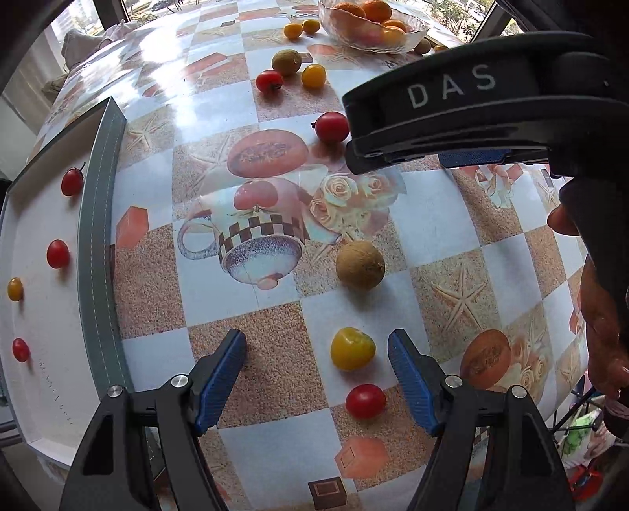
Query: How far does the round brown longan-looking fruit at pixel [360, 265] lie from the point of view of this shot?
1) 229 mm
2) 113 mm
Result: 2
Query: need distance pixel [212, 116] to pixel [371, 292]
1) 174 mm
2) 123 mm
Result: 1
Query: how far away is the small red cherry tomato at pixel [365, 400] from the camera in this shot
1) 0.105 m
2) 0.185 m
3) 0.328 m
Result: 1
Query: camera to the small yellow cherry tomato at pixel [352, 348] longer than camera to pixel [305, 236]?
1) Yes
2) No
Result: 2
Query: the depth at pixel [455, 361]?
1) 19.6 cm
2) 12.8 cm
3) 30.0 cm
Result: 2
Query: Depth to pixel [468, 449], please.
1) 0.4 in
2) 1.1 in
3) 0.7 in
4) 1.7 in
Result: 4
